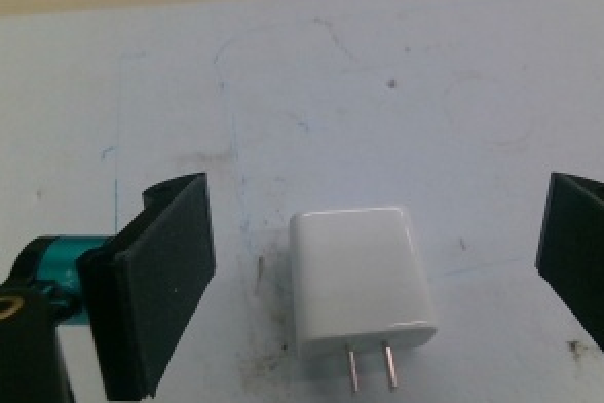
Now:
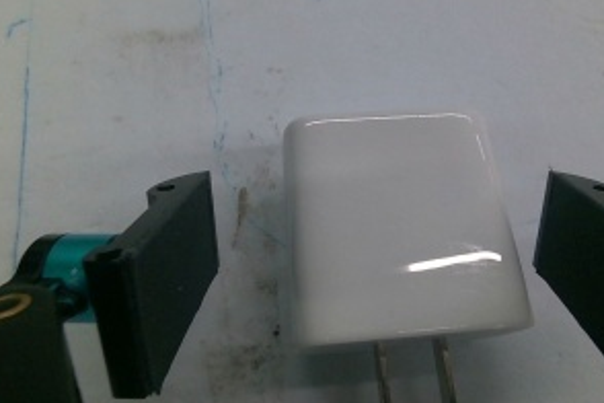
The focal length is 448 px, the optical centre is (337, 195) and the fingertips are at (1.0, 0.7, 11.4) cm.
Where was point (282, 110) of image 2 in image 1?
[285, 205]
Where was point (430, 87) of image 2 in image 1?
[382, 188]
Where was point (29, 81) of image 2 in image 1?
[118, 188]
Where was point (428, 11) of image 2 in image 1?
[381, 138]
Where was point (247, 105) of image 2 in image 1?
[262, 203]
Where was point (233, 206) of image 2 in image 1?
[254, 268]
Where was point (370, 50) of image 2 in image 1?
[343, 165]
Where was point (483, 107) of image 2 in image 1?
[416, 203]
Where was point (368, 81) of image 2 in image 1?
[342, 185]
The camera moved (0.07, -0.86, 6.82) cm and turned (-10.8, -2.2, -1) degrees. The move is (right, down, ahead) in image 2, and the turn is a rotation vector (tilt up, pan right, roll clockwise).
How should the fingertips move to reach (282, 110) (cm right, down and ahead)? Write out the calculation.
In image 1: (285, 205)
Lens distortion: small
With the camera's turn undone = (285, 205) rotated by (10.8, 2.2, 1) degrees = (302, 119)
Disparity in x = 302 - 282 = 20 px
Pixels from centre = 302 - 337 = -35 px
Depth = (focal length * move right - pixels from centre * move ahead) / disparity = (448 * 0.07 - (-35) * 6.82) / 20 = (31.36 - (-238.7)) / 20 = 270.06 / 20 = 13.5 cm
Right of the camera = (x - centre x) * depth / focal length = (282 - 337) * 13.5 / 448 = -1.7 cm
Down from the camera = (y - centre y) * depth / focal length = (110 - 195) * 13.5 / 448 = -2.6 cm
From the fingertips = (right, down, depth) - fingertips = (-1.7, -2.6, 13.5) - (1.0, 0.7, 11.4) = (-2.7, -3.3, 2.1) cm
Would closing now pinch that exact spot? no
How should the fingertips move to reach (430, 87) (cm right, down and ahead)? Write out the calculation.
In image 1: (382, 188)
Lens distortion: small
With the camera's turn undone = (382, 188) rotated by (10.8, 2.2, 1) degrees = (402, 103)
Disparity in x = 402 - 430 = -28 px
Pixels from centre = 402 - 337 = 65 px
Depth = (focal length * move right - pixels from centre * move ahead) / disparity = (448 * 0.07 - 65 * 6.82) / (-28) = (31.36 - 443.3) / (-28) = -411.94 / (-28) = 14.7 cm
Right of the camera = (x - centre x) * depth / focal length = (430 - 337) * 14.7 / 448 = 3.1 cm
Down from the camera = (y - centre y) * depth / focal length = (87 - 195) * 14.7 / 448 = -3.5 cm
From the fingertips = (right, down, depth) - fingertips = (3.1, -3.5, 14.7) - (1.0, 0.7, 11.4) = (2.1, -4.2, 3.3) cm
Would closing now pinch that exact spot? no
